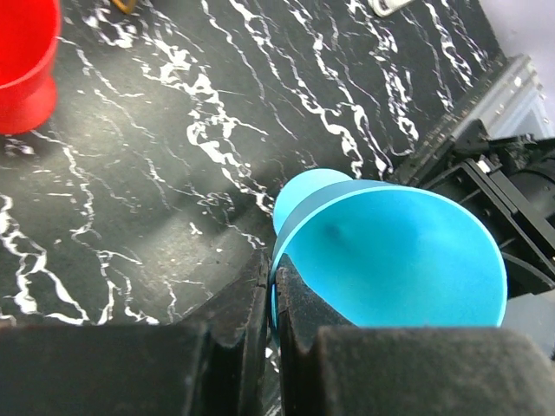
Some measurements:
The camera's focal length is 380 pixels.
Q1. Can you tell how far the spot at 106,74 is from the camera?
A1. About 34.8 cm.

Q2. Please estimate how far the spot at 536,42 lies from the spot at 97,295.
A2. About 77.5 cm.

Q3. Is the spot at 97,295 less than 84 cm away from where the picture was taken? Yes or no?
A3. Yes.

